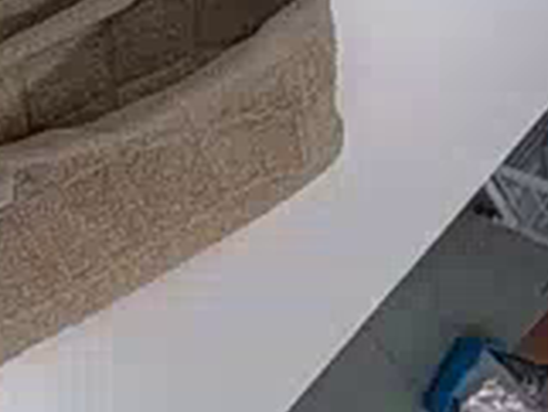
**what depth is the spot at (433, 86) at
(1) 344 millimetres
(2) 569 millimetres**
(1)

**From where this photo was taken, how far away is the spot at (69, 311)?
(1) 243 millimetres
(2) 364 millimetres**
(1)

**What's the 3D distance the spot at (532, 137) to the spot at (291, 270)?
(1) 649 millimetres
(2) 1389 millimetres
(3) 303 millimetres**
(2)

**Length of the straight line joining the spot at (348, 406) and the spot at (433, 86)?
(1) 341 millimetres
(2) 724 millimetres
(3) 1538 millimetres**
(3)

